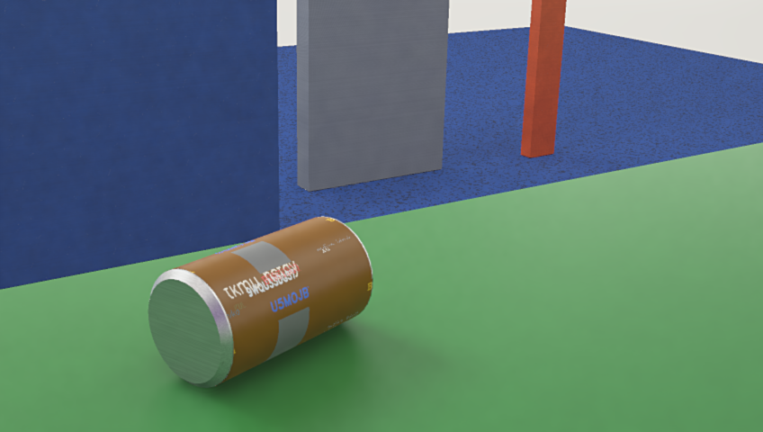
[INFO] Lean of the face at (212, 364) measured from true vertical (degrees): 0°
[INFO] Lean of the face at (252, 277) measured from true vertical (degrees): 53°
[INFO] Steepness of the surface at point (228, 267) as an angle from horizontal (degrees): 16°
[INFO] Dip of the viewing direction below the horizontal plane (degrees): 19°
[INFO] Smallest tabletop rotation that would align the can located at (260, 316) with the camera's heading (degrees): 38°
